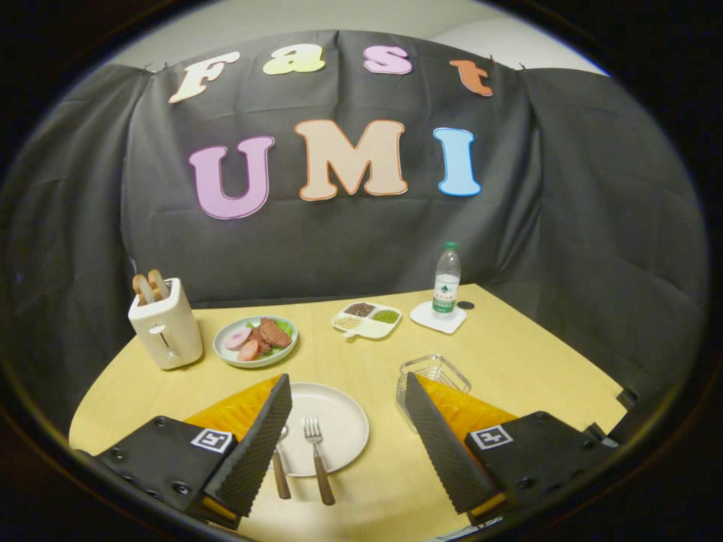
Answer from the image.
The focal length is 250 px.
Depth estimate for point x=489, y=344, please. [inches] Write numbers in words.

Twenty inches.

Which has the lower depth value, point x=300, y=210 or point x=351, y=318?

Point x=351, y=318.

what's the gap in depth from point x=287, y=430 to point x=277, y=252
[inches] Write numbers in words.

Twenty inches.

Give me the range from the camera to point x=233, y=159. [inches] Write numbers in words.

Twenty-six inches.

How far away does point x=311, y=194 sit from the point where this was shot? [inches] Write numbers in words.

Twenty-nine inches.

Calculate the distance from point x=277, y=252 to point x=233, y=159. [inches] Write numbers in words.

Sixteen inches.

